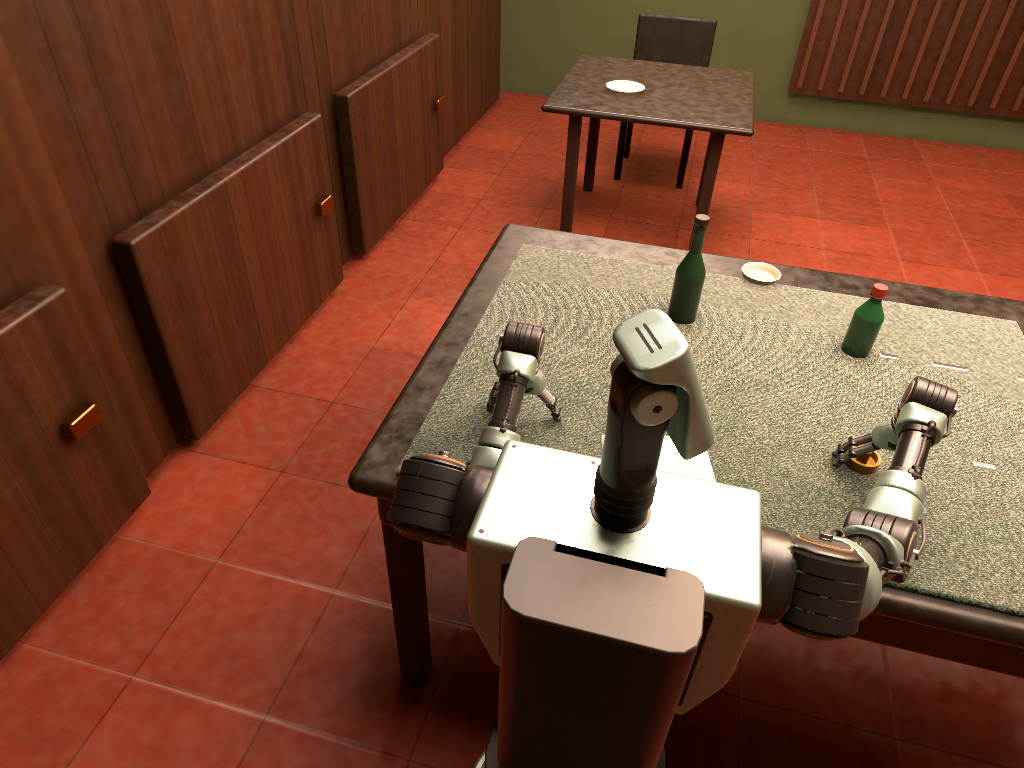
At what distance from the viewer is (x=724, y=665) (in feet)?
2.60

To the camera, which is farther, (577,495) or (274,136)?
(274,136)

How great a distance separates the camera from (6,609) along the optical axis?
73.96 inches

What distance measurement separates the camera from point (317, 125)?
2.95m

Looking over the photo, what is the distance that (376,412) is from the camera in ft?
9.18

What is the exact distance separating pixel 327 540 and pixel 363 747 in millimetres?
687

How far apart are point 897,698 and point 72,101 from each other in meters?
2.75

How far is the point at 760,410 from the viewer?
5.195 feet

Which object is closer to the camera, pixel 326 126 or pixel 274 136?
pixel 274 136

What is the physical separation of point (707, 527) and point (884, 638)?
2.583 feet

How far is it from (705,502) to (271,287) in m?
2.39

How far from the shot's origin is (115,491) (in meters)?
2.19

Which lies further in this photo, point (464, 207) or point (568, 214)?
point (464, 207)

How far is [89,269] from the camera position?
206.0 cm

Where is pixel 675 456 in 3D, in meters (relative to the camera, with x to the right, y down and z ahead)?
(0.333, 0.148, 1.453)

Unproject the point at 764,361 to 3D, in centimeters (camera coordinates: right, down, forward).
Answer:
(61.1, -5.4, 172.7)

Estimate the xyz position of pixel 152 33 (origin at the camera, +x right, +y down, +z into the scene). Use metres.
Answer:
(-1.070, -1.043, 2.122)

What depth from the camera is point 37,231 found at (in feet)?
6.13

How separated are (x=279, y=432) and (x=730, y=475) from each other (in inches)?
71.94

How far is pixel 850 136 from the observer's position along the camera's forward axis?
17.788 ft

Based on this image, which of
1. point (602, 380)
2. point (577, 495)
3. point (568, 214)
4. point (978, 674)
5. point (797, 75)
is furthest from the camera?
point (797, 75)

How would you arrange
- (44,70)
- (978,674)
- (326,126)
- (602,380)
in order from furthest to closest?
(326,126) → (978,674) → (44,70) → (602,380)

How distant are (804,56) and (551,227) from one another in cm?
268.5
